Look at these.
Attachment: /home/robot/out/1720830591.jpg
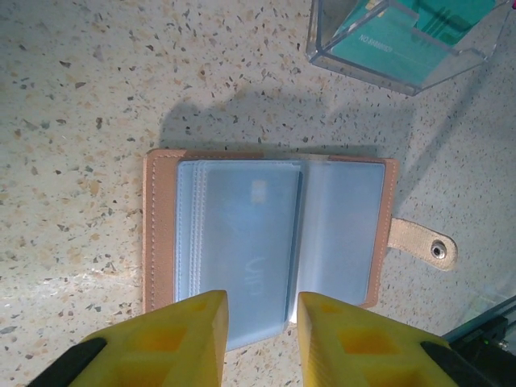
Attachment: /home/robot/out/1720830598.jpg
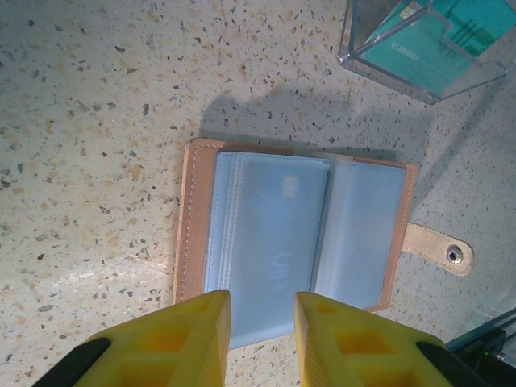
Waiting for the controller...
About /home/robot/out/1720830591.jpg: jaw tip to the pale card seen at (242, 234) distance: 0.058 m
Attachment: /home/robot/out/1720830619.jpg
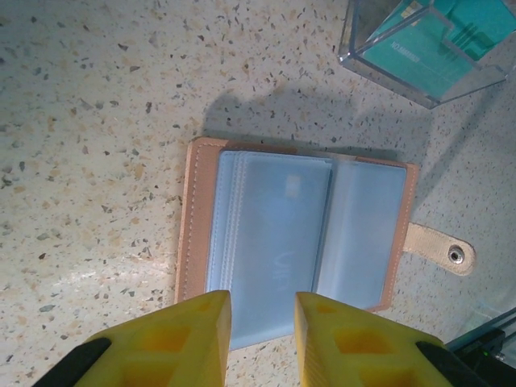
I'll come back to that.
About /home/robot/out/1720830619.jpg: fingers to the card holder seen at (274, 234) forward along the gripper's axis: 0.059 m
